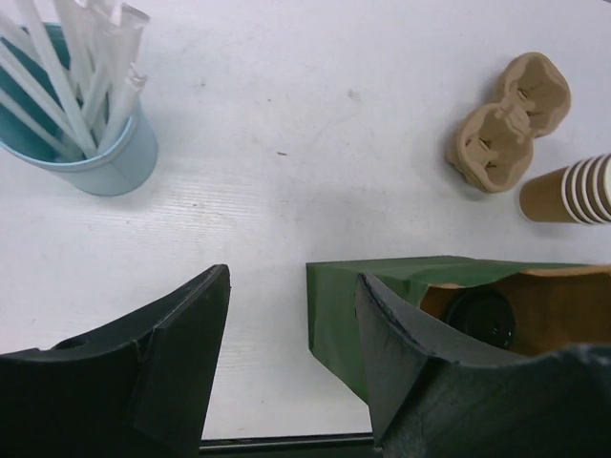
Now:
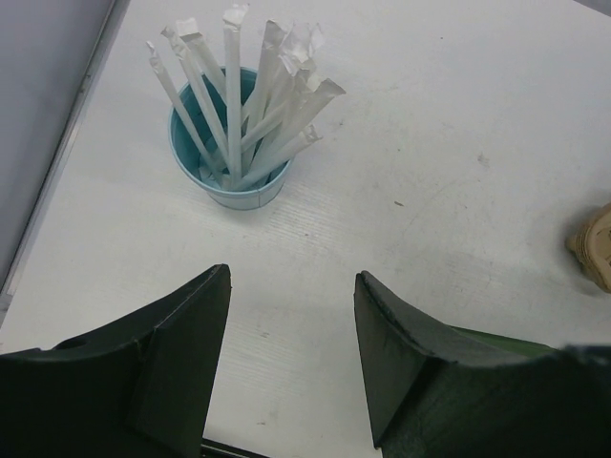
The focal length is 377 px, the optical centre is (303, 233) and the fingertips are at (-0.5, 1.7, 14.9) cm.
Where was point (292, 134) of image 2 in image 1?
[121, 84]
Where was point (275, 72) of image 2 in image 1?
[82, 21]
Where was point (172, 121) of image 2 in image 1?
out of view
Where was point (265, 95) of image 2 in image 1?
[85, 52]
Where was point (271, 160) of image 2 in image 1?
[114, 121]
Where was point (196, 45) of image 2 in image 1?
out of view
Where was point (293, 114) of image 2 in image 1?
[114, 61]
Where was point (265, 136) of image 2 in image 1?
[104, 99]
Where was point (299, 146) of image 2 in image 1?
[130, 95]
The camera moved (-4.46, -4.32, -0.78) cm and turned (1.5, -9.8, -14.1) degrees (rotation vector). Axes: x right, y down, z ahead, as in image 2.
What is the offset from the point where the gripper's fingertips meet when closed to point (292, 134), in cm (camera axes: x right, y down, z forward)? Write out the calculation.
In image 1: (121, 84)
Lens distortion: small
With the camera's turn undone = (121, 84) rotated by (-1.5, 9.8, 14.1) degrees = (233, 74)
Disparity in y = 74 - 134 = -60 px
Pixels from centre = 74 - 233 = -159 px
Depth = (focal length * move down - pixels from centre * move ahead) / disparity = (377 * (-4.32) - (-159) * (-0.78)) / (-60) = (-1628.64 - 124.02) / (-60) = -1752.66 / (-60) = 29.2 cm
Right of the camera = (x - centre x) * depth / focal length = (292 - 303) * 29.2 / 377 = -0.9 cm
Down from the camera = (y - centre y) * depth / focal length = (134 - 233) * 29.2 / 377 = -7.7 cm
From the fingertips = (right, down, depth) - fingertips = (-0.9, -7.7, 29.2) - (-0.5, 1.7, 14.9) = (-0.4, -9.4, 14.3) cm
Between the fingers? no
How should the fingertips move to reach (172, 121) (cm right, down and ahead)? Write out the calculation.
In image 1: out of view, so can't triangulate
Estimated depth ≈ 30.2 cm
Right of the camera = (x - centre x) * depth / focal length = (172 - 303) * 30.2 / 377 = -10.5 cm
Down from the camera = (y - centre y) * depth / focal length = (121 - 233) * 30.2 / 377 = -9.0 cm
From the fingertips = (right, down, depth) - fingertips = (-10.5, -9.0, 30.2) - (-0.5, 1.7, 14.9) = (-10.0, -10.7, 15.3) cm
Between the fingers? no
